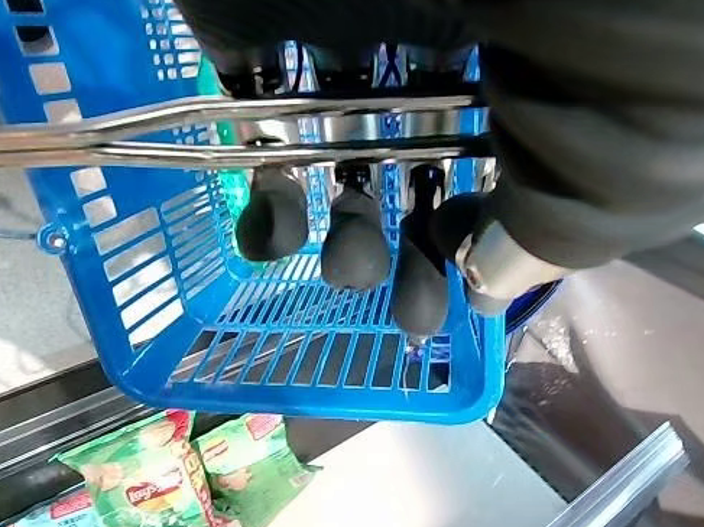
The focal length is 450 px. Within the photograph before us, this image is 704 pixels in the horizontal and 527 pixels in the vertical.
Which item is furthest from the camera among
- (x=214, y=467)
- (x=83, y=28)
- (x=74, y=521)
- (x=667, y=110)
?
(x=214, y=467)

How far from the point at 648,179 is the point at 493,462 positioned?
902mm

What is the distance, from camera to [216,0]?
0.08 metres

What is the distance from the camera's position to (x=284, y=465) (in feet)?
2.33

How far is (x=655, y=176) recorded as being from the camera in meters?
0.06

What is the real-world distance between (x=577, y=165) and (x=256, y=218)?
0.08 metres

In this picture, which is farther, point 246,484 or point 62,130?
point 246,484

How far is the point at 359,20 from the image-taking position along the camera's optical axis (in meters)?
0.08

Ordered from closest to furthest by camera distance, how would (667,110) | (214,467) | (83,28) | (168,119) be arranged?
1. (667,110)
2. (168,119)
3. (83,28)
4. (214,467)

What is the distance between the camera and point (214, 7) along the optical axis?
0.08m

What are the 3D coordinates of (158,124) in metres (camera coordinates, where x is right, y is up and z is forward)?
(-0.048, 0.034, 0.114)

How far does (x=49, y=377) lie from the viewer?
70.1 centimetres

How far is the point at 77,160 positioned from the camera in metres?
0.12

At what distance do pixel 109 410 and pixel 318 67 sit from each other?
24.90 inches

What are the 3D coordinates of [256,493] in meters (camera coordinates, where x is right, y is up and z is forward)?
(-0.151, -0.365, 0.694)

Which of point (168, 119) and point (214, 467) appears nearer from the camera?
point (168, 119)

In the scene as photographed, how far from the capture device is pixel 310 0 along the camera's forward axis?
0.07 meters

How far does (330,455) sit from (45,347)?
1.676 feet

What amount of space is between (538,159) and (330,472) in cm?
85.1

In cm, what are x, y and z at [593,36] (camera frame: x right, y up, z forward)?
(2.6, 2.5, 5.1)

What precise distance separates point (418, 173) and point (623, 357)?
87.8 cm

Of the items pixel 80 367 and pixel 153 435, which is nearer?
pixel 153 435

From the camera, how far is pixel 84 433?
1.898 ft
